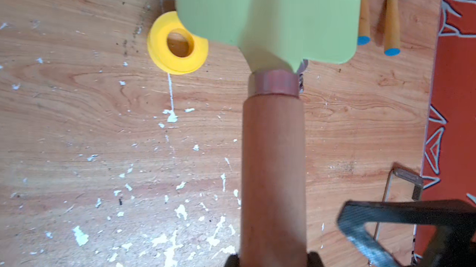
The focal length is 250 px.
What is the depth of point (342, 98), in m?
0.422
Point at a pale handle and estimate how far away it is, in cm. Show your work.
Location: (273, 230)
Opposite edges: (241, 224), (306, 224)
Size in pixels = 306 - 241 = 65 px
True size ≈ 2.1 cm
Depth = focal length × true size / size in pixels = 250 × 2.1 / 65 = 8.1 cm
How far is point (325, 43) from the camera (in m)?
0.103
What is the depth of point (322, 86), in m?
0.396
